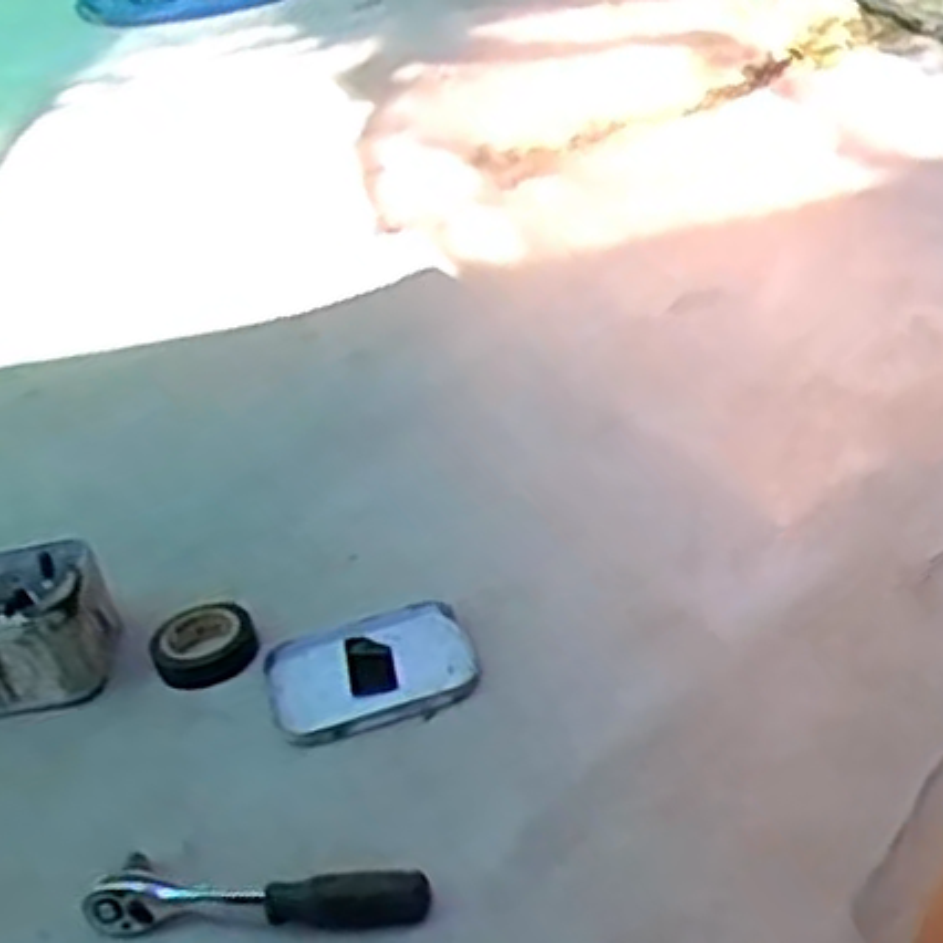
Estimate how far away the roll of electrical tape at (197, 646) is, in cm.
74.5
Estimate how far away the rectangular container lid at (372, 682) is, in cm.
71.4
